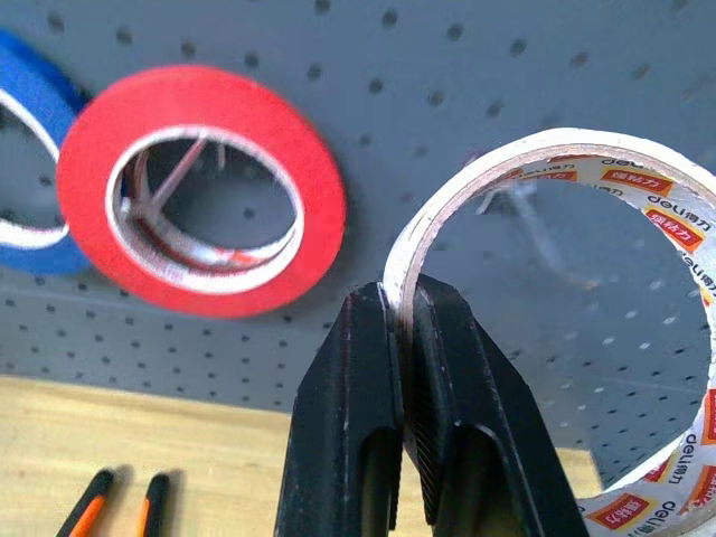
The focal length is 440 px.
What distance separates point [214, 227] from the camera? I need it in m.
Answer: 0.224
Which lies at the greater depth: point [244, 515] or the whitish tape at [537, 169]?
Answer: point [244, 515]
Find the depth of point [469, 355]. I need it in m.
Answer: 0.068
Tell me how far into the scene point [60, 244] sits, measured from the camera. I need it in m.
Answer: 0.221
Could you tell me how far apart the whitish tape at [537, 169] and point [147, 355] really are? I need it in m.
Answer: 0.314
What is the distance between the camera and point [68, 387]? I need it in m.
Answer: 0.326
Now determine: point [147, 355] or point [689, 46], which is farther from the camera?
Answer: point [147, 355]
Estimate, in the real 3D scene, the distance from point [68, 387] to point [214, 227]. I need it in m.
Answer: 0.205
